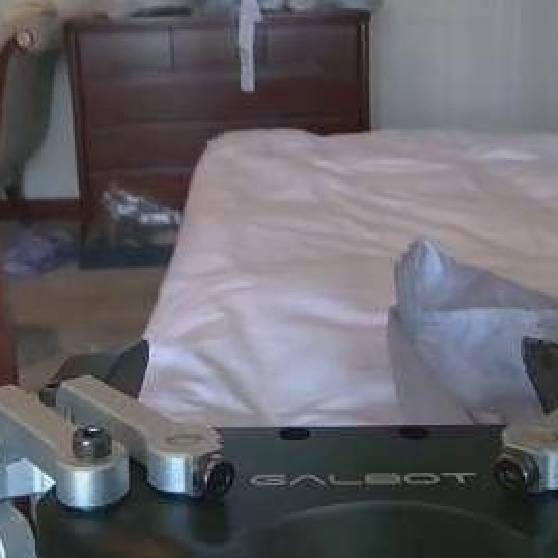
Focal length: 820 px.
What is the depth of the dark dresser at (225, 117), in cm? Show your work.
Physical size ≈ 114.8 cm
Edges: (76, 120), (369, 115)
Size in the image = √((369 - 76)² + (120 - 115)²) = 293 px
Depth = focal length · physical size / size in the image = 820 · 114.8 / 293 = 321.3 cm
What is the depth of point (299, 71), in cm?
320.2
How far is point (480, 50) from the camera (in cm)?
374.0
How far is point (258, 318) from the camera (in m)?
0.73
